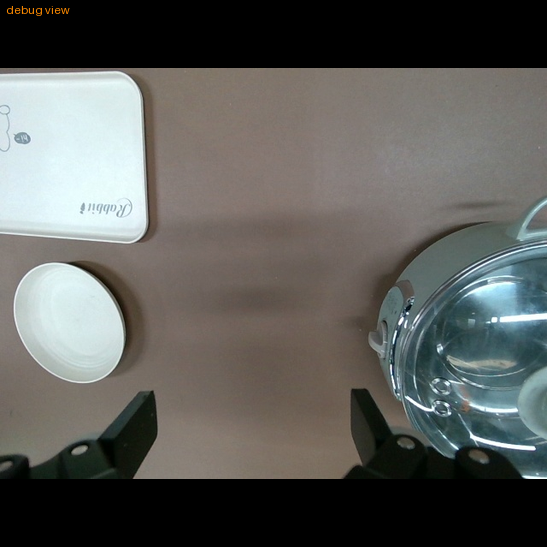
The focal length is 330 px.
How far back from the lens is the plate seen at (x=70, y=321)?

0.535 m.

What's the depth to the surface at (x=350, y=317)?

0.434 m.

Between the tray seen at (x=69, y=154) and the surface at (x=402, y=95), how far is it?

0.442 m.

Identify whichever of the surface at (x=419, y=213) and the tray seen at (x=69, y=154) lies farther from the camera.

The tray seen at (x=69, y=154).

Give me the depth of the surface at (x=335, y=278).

0.426 m.

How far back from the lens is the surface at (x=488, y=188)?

0.365 m.

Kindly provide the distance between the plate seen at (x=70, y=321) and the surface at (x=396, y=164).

0.540 m.

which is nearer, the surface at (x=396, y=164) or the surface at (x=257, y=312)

The surface at (x=396, y=164).

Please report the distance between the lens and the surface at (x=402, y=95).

0.361 m.

